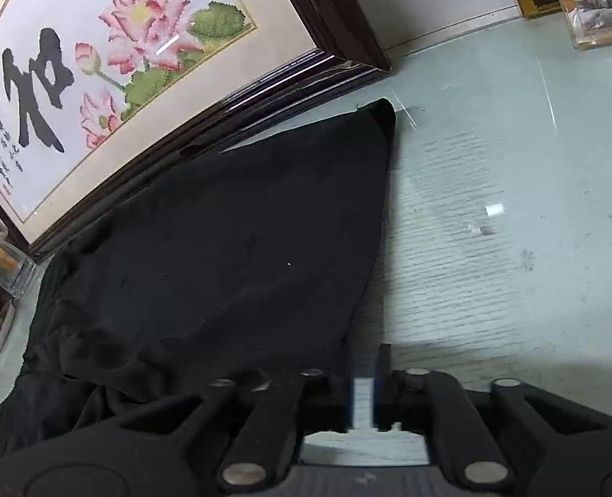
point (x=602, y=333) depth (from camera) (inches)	4.9
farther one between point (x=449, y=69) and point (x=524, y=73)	point (x=449, y=69)
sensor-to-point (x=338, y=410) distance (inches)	3.7
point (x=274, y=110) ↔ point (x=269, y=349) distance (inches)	10.4
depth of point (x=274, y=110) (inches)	15.6
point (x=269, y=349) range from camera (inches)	8.3
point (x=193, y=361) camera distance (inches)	9.6
